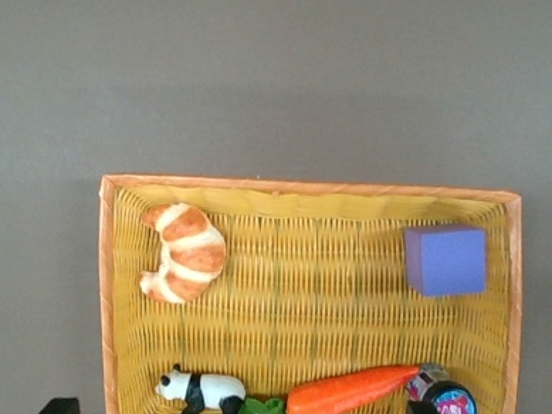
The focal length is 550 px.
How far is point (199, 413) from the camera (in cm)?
56.2
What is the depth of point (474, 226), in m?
0.54
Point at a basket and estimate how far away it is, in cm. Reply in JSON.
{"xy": [311, 301], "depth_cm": 58.3}
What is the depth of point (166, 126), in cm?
56.9
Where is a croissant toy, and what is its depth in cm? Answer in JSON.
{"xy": [192, 261], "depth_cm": 52.5}
